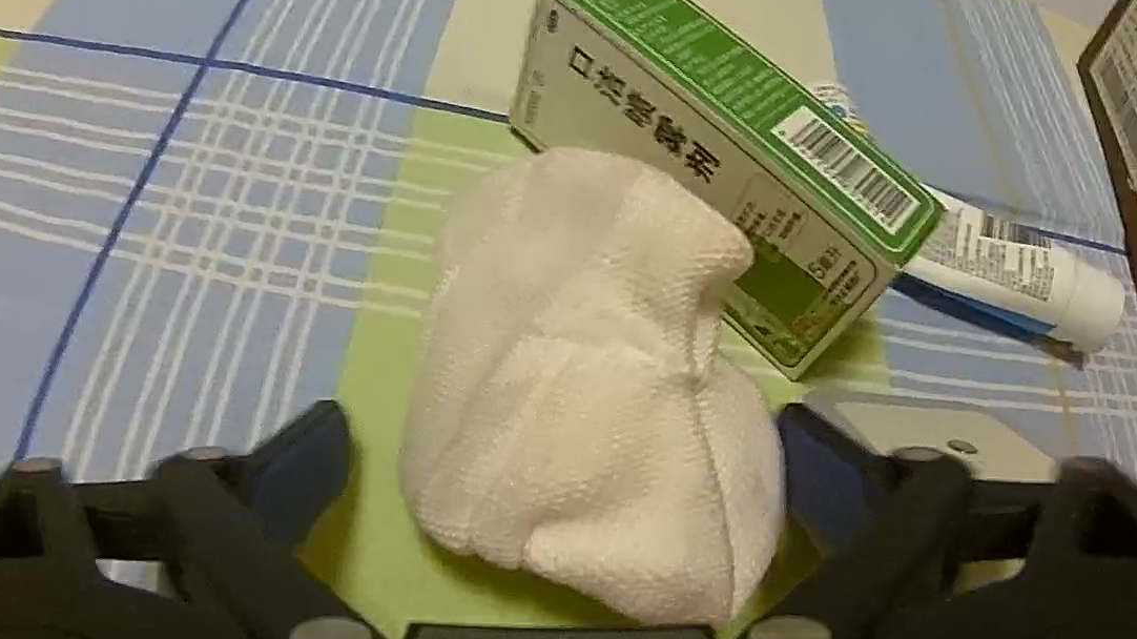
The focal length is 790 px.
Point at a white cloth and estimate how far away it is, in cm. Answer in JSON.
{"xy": [585, 438], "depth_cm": 12.6}
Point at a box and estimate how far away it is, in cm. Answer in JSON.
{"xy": [626, 68], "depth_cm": 19.0}
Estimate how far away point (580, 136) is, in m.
0.216
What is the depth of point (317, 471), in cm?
12.5
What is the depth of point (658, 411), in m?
0.128
